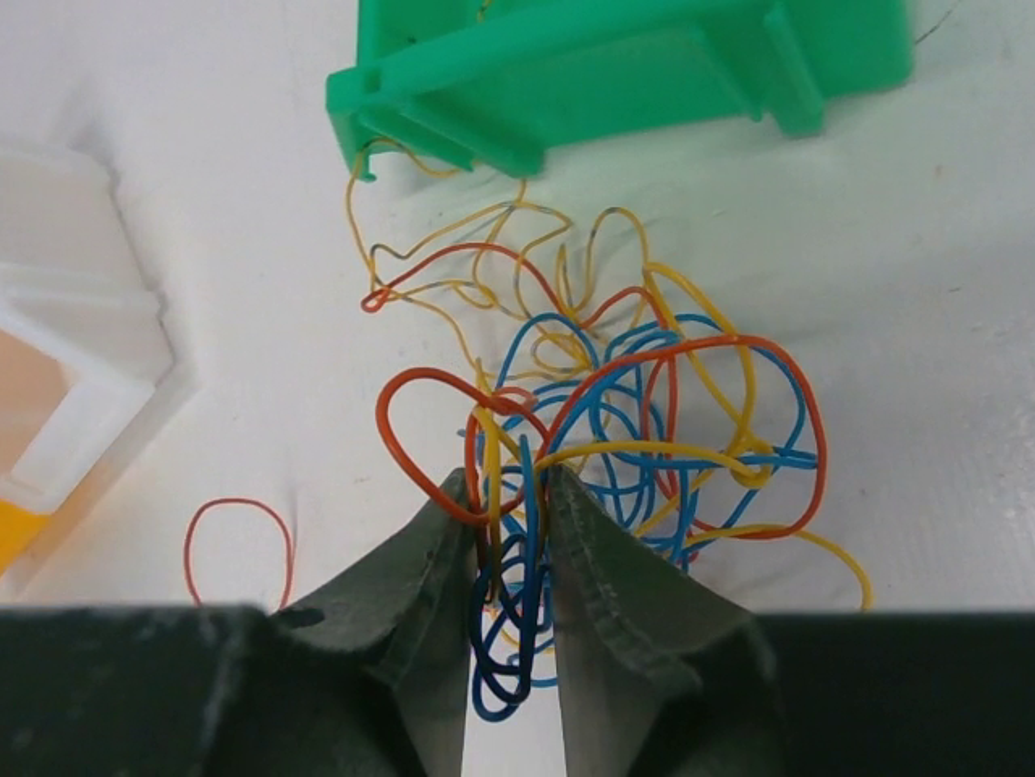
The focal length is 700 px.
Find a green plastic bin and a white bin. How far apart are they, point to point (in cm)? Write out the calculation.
Green plastic bin: at (500, 81), depth ~ 17.4 cm
White bin: at (39, 295), depth ~ 30.6 cm
Gap in the image plane ~ 20.8 cm
Depth gap = 30.6 - 17.4 = 13.2 cm
Total distance = sqrt(gap in the image plane**2 + depth gap**2) = sqrt(20.8**2 + 13.2**2) = 24.6 cm
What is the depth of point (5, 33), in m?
0.473
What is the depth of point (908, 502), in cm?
17.7
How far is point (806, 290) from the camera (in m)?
0.192
